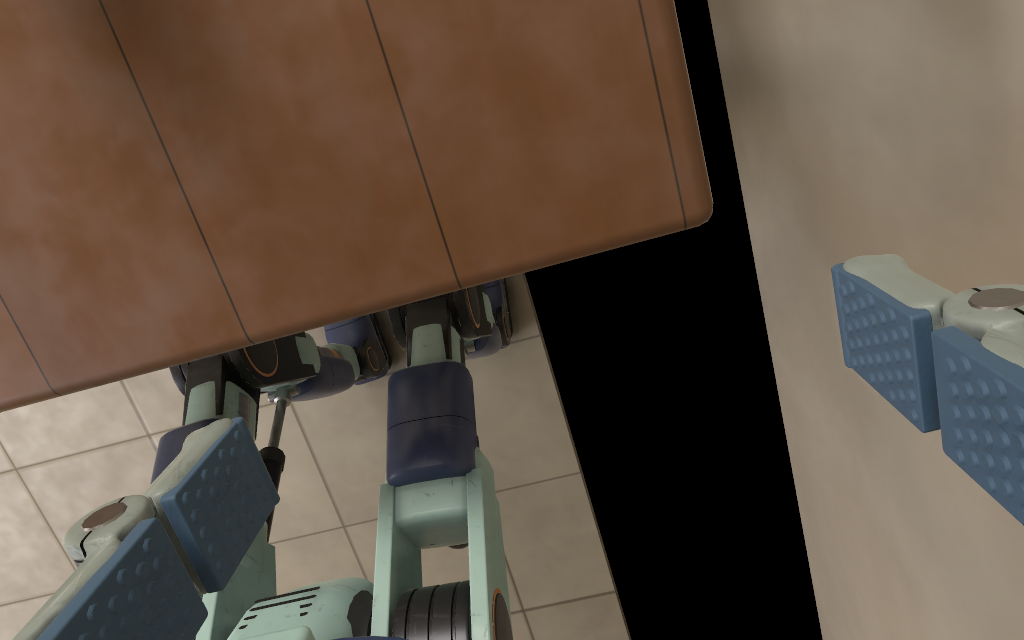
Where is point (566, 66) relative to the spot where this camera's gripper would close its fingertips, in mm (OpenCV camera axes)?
(24, -155, 229)

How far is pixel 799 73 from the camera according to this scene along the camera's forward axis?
81.7cm

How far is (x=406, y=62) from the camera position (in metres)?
0.401

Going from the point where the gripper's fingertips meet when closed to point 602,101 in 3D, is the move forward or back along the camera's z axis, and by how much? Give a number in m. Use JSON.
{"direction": "forward", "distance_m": 0.235}

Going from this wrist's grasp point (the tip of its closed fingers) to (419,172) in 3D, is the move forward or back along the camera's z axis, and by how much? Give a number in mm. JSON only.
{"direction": "forward", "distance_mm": 252}

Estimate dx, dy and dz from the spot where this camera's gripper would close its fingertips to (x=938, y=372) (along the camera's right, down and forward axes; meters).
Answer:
(0.065, -0.008, -0.049)

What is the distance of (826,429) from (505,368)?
1.838 ft

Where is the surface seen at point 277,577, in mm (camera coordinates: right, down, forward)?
(-498, 547, 1545)

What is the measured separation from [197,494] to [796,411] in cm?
124.4

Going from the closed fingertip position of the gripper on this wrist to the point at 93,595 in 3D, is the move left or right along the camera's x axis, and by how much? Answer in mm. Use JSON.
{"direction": "left", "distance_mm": 73}

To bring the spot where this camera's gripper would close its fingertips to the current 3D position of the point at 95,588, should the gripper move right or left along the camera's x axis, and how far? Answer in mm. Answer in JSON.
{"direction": "left", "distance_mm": 73}

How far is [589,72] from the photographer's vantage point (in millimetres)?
400

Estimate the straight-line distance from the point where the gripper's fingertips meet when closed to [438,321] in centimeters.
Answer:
62.6

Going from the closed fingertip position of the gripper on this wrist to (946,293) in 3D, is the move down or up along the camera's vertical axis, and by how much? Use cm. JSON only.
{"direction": "up", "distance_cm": 2.1}

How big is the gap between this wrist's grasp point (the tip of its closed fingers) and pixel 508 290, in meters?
1.143

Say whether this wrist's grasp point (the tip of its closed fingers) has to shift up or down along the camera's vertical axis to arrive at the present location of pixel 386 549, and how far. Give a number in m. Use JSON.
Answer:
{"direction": "down", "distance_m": 0.185}

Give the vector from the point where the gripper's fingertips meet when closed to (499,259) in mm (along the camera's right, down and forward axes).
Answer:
(-13, -53, 268)

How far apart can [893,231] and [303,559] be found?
1301 millimetres

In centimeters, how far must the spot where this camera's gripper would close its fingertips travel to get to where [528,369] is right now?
119.5

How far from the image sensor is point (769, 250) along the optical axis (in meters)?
1.154
